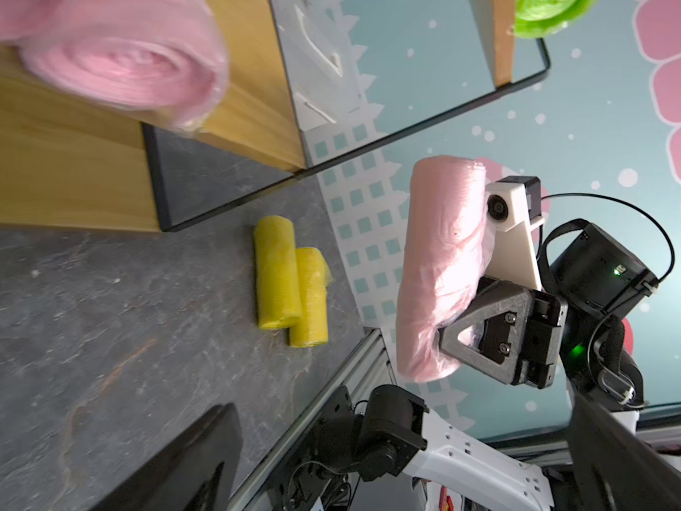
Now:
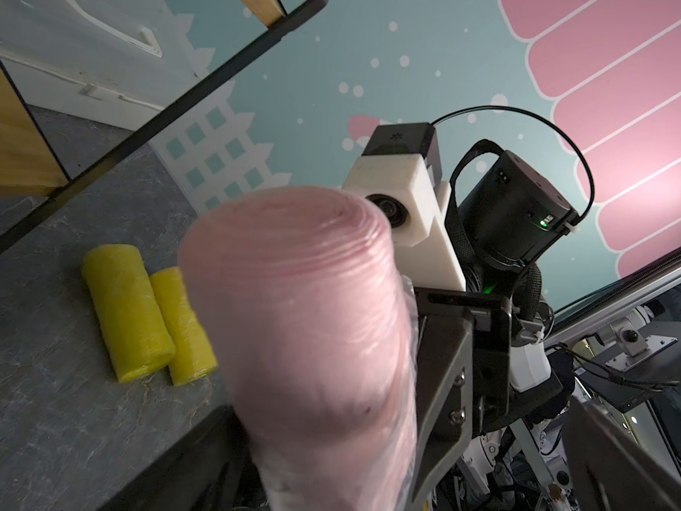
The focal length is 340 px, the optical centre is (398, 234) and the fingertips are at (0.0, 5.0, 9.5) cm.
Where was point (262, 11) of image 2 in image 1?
[500, 77]
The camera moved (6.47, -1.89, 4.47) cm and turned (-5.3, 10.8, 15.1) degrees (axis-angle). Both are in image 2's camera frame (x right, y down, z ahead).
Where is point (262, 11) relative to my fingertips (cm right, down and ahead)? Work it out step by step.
Same point in image 1: (500, 77)
Lens distortion: small
Without the rotation = (500, 77) rotated by (5.3, -10.8, -15.1) degrees = (388, 29)
Parallax in x = 388 − 262 = 126 px
Pixels from centre = 388 − 398 = -10 px
Depth = (focal length × move right − pixels from centre × move ahead) / parallax = (340 × 6.47 − (-10) × 4.47) / 126 = (2199.8 − (-44.7)) / 126 = 2244.5 / 126 = 17.8 cm
Right of the camera ≈ -7.2 cm
Down from the camera ≈ -10.9 cm
From the fingertips = (right, down, depth) − fingertips = (-7.2, -10.9, 17.8) − (0.0, 5.0, 9.5) = (-7.2, -15.9, 8.3) cm
Would closing now pinch that exact spot? no
